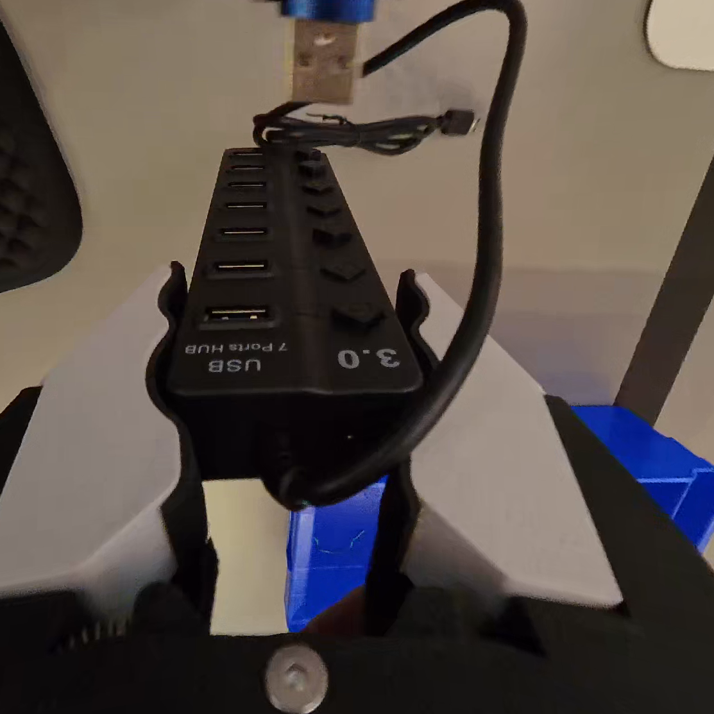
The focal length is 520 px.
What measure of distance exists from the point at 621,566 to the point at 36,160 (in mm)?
326

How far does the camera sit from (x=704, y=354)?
471 millimetres

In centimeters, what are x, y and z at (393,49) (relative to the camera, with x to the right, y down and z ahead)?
(1.9, -17.5, 28.4)

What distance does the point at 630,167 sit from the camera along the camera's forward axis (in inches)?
14.64

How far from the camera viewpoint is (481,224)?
0.371 ft

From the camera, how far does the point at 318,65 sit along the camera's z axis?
0.262 feet

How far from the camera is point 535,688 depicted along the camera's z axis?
5.4 cm

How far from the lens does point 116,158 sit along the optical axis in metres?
0.294

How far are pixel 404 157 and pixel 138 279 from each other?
196 millimetres

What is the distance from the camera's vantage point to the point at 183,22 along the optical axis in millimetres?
268

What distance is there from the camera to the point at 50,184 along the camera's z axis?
0.279 meters

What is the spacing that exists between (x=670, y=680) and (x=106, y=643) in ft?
0.191

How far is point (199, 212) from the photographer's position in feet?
1.055

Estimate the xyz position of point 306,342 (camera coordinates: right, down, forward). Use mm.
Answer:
(-10, -3, 96)

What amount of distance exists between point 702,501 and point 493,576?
0.426 m

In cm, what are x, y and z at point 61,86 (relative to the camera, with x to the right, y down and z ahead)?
(-17.2, -15.8, 26.8)
